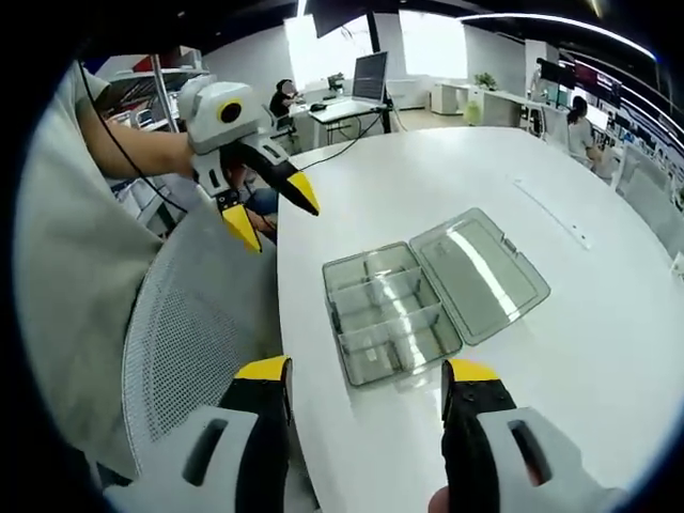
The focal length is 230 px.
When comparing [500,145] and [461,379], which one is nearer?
[461,379]

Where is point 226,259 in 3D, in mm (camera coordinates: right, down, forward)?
(-198, -2, 295)

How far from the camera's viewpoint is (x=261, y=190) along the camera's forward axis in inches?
43.37

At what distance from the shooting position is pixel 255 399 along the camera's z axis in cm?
6.8

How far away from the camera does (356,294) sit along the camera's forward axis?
263 mm

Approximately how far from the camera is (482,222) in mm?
274

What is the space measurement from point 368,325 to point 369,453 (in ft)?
0.517

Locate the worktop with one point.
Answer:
[599,354]

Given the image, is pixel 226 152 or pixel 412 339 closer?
pixel 226 152

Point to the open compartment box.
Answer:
(390, 315)

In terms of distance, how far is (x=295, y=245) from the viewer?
39.9cm

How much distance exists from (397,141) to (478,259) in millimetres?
617

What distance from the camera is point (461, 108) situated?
3484mm

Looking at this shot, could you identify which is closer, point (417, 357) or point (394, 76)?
point (417, 357)

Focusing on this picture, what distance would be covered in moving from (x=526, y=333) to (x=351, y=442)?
0.818 ft

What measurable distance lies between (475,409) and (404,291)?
0.747ft

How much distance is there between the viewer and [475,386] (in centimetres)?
7.4

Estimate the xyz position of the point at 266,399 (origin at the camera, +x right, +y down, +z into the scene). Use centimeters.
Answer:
(-3.5, 5.3, 6.9)

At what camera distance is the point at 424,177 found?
50.4cm
